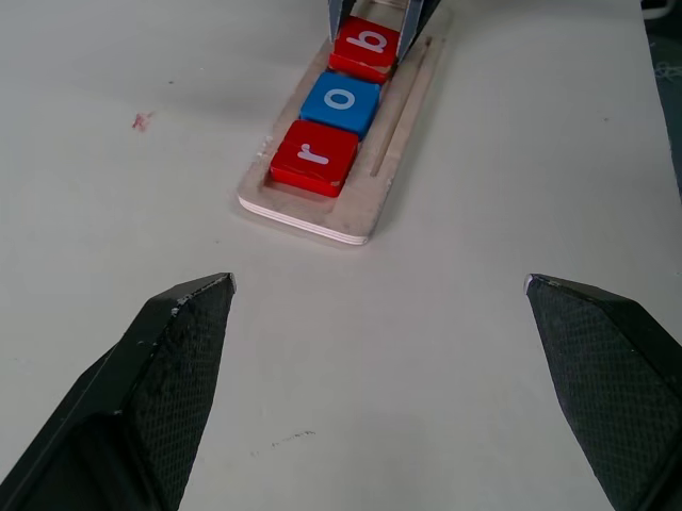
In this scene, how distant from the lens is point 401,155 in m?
0.20

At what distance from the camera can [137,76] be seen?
0.22 m

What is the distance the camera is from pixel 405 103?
0.21 meters

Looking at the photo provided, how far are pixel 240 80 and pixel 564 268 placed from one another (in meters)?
0.18

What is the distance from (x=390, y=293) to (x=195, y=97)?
0.464 ft

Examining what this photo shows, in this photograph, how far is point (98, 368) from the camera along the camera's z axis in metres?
0.06

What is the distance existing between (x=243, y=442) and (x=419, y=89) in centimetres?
18.3

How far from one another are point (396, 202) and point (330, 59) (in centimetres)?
8.9

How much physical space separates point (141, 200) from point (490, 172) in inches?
6.25

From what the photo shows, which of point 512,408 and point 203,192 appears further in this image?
point 203,192

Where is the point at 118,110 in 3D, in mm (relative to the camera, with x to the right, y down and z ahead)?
(-110, -73, 206)

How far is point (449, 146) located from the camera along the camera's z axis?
0.20 metres

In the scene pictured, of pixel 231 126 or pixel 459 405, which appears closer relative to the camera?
pixel 459 405

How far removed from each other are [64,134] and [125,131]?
0.03 metres

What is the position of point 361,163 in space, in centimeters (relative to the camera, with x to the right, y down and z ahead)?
(1.0, -4.2, 19.2)

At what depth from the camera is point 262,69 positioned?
0.22m

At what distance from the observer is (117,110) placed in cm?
20.6

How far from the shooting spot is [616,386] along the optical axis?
70mm

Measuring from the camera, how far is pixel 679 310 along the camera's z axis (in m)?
0.17

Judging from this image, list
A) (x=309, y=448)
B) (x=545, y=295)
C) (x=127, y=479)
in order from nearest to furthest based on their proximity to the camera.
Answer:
(x=127, y=479)
(x=545, y=295)
(x=309, y=448)

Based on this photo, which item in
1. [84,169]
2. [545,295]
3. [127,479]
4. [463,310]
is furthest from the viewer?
[84,169]

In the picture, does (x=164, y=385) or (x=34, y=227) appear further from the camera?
(x=34, y=227)

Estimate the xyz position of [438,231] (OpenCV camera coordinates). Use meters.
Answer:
(0.042, -0.011, 0.181)
